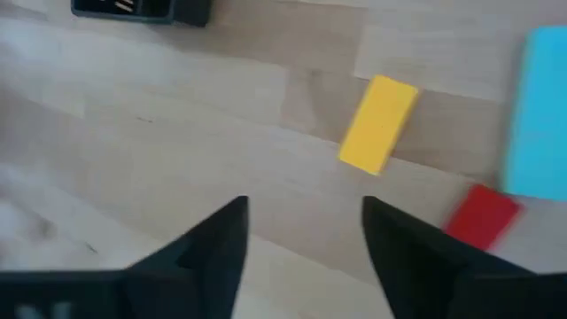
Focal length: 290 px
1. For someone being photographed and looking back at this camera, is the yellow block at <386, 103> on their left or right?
left
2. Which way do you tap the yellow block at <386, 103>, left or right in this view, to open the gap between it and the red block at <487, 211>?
left
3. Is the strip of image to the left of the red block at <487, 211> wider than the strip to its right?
yes
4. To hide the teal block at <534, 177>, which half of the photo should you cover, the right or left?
right
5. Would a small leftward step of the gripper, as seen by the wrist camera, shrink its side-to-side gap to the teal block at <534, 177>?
no
